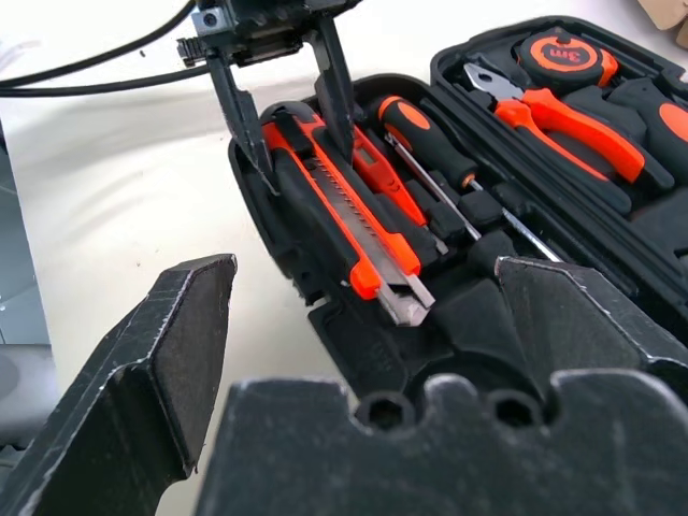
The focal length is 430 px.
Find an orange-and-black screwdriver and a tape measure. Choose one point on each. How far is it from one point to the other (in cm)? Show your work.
Orange-and-black screwdriver: at (430, 133), depth ≈ 25.7 cm
Tape measure: at (559, 48), depth ≈ 29.9 cm
Gap across the image ≈ 12.5 cm
Depth gap = 29.9 − 25.7 = 4.2 cm
Straight-line distance = √(gap across the image² + depth gap²) = √(12.5² + 4.2²) = 13.2 cm
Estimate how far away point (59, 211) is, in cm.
27.3
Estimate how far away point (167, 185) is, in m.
0.28
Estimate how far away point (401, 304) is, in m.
0.19
